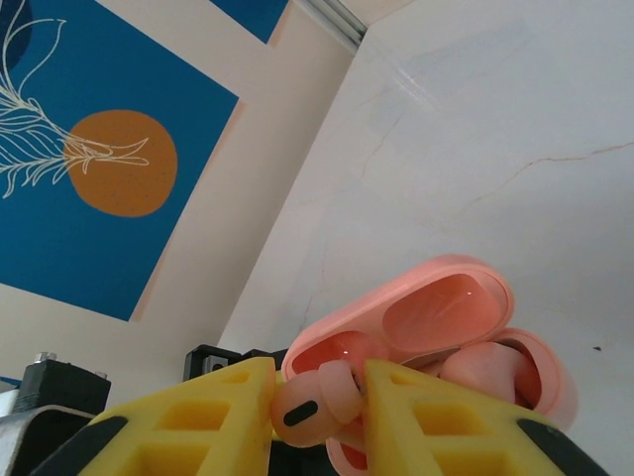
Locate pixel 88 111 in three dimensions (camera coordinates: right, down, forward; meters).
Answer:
(-0.325, -0.181, 0.554)

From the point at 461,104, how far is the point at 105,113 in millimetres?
488

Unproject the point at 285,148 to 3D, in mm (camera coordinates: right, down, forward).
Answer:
(-54, -165, 715)

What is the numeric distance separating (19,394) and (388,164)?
1.364ft

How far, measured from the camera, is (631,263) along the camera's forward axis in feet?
0.744

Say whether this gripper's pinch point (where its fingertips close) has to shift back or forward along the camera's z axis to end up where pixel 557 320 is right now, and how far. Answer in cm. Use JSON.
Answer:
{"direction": "forward", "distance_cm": 15.1}

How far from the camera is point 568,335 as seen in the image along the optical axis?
0.777 feet

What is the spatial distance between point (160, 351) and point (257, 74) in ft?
1.631

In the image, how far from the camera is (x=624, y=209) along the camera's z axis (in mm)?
241

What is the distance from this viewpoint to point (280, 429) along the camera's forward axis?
8.2 centimetres

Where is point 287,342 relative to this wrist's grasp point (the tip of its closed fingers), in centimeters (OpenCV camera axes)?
(-3.4, 9.3, 37.6)

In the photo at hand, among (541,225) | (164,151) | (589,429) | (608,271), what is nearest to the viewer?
(589,429)

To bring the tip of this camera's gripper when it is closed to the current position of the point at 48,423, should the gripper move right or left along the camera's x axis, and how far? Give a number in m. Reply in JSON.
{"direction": "left", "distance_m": 0.063}

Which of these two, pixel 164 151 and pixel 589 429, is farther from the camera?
pixel 164 151

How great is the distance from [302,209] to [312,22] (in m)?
0.377

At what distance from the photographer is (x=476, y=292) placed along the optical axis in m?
0.084

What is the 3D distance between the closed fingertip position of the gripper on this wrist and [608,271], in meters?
0.226

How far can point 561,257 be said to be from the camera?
26.0 cm

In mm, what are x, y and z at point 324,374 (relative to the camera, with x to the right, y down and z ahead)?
(2, 29, 84)

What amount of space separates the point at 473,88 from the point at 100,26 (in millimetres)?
513

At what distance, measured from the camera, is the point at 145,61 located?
22.90 inches

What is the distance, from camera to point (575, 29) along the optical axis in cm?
33.0

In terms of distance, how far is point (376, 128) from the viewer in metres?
0.518

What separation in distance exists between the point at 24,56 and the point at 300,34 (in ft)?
1.405

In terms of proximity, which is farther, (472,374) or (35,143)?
(35,143)

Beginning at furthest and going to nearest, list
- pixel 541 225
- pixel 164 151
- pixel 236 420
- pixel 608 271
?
1. pixel 164 151
2. pixel 541 225
3. pixel 608 271
4. pixel 236 420

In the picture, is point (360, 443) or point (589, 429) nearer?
point (360, 443)
